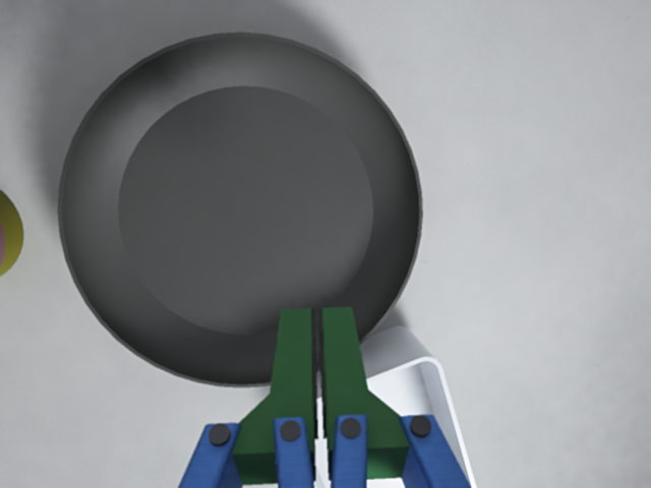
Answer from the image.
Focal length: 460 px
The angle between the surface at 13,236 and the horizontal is 90 deg.
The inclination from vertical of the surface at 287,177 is 90 deg.
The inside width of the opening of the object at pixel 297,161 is 5.1 inches.
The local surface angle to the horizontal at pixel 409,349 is 90 deg.
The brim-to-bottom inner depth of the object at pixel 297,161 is 0.6 inches.
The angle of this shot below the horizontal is 74 deg.
